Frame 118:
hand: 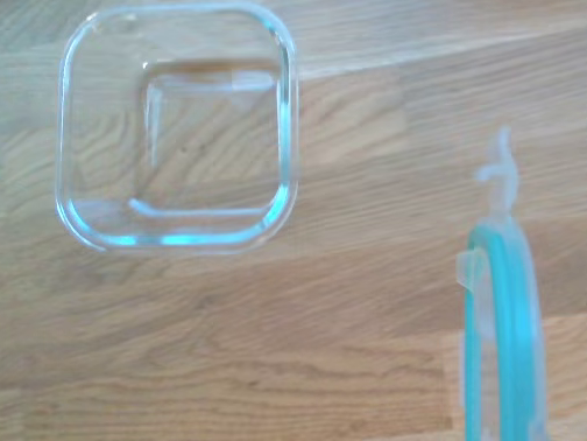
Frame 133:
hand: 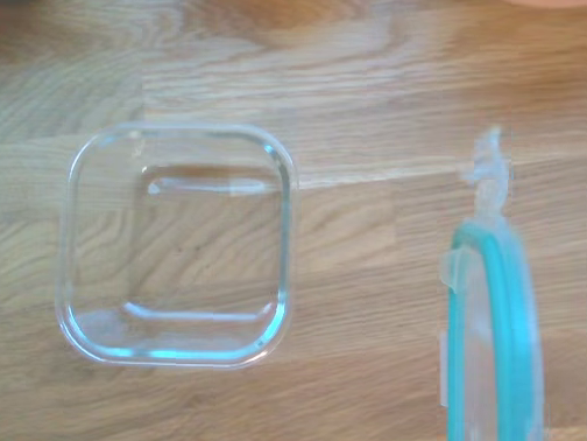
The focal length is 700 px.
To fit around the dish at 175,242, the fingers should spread 14.4 centimetres.
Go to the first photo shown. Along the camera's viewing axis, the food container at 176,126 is 42.2 centimetres out.
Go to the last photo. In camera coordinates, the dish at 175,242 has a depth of 43.4 centimetres.
